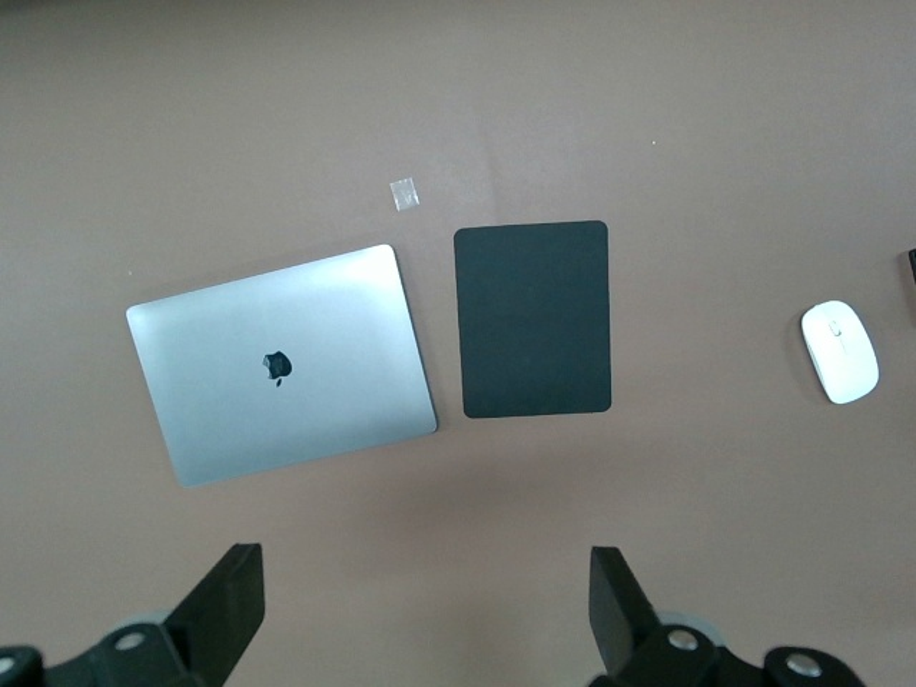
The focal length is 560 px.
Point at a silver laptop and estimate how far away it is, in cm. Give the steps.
Pixel: (281, 368)
Edges: (154, 401), (414, 337)
Apparent size = √((414 - 154)² + (401 - 337)²) = 268 px
Real size ≈ 30.0 cm
Distance from the camera = focal length · real size / apparent size = 560 · 30.0 / 268 = 62.7 cm
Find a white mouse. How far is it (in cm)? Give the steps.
Pixel: (837, 339)
Edges: (822, 304), (859, 397)
Apparent size = √((859 - 822)² + (397 - 304)²) = 100 px
Real size ≈ 10.9 cm
Distance from the camera = focal length · real size / apparent size = 560 · 10.9 / 100 = 61.0 cm
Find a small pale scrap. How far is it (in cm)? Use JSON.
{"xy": [402, 189], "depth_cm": 58.5}
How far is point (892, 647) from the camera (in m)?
0.642
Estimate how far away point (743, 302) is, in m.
0.592
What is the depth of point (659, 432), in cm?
61.5
